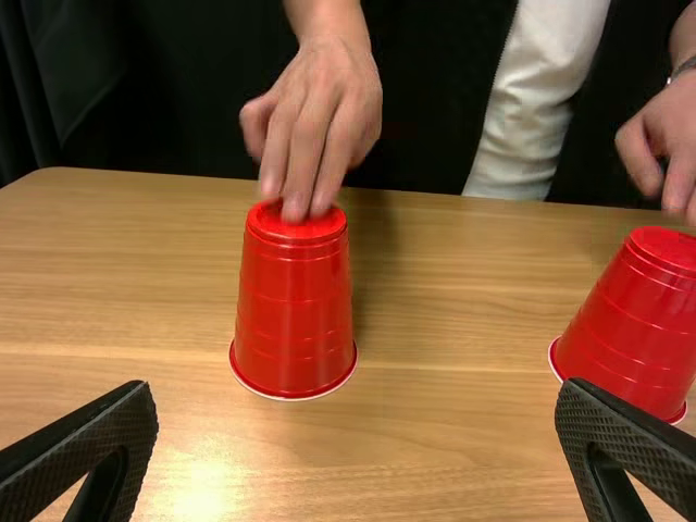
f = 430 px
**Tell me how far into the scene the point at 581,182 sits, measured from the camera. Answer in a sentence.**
The point at 581,182 appears at a camera distance of 65 cm.

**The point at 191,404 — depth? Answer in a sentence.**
Seen from the camera, the point at 191,404 lies at a depth of 27 cm.

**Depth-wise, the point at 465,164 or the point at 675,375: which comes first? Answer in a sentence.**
Depth-wise, of the point at 465,164 and the point at 675,375, the nearer is the point at 675,375.

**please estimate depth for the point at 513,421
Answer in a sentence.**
The distance between the lens and the point at 513,421 is 28 cm.

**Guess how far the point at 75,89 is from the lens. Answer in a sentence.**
The depth at the point at 75,89 is 60 cm.

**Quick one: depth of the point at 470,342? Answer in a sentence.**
From the viewpoint of this photo, the point at 470,342 is 35 cm away.

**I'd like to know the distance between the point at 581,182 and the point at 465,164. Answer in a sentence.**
Measured point to point, the point at 581,182 and the point at 465,164 are 18 cm apart.

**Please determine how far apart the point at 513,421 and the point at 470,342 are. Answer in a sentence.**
The distance separating the point at 513,421 and the point at 470,342 is roughly 8 cm.

